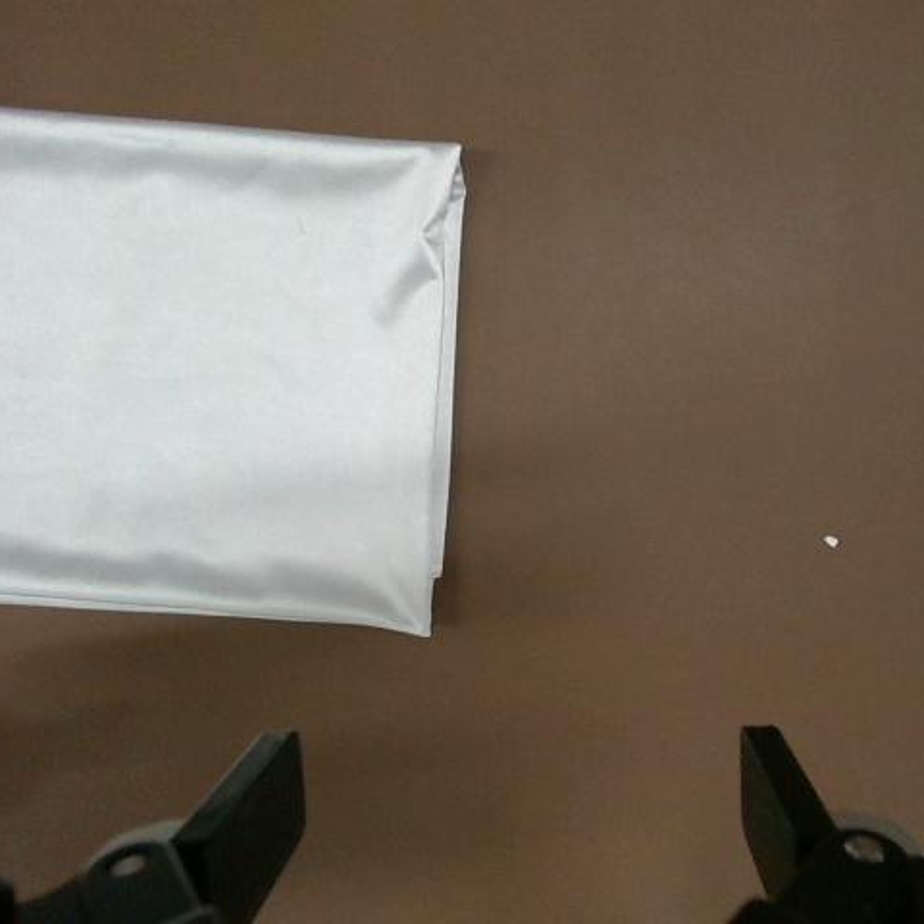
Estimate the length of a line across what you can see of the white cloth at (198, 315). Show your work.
Real span ≈ 34.9 cm
Opposite edges: (176, 612), (213, 128)
Span in pixels = √((213 − 176)² + (612 − 128)²) = 485 px
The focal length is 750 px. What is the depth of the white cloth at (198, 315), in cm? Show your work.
Distance = focal length × real span / span in pixels = 750 × 34.9 / 485 = 54.0 cm
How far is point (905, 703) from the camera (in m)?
0.58
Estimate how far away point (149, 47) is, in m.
0.51
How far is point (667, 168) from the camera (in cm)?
52.7
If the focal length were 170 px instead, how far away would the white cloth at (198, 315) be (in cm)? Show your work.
Distance = focal length × real span / span in pixels = 170 × 34.9 / 485 = 12.2 cm
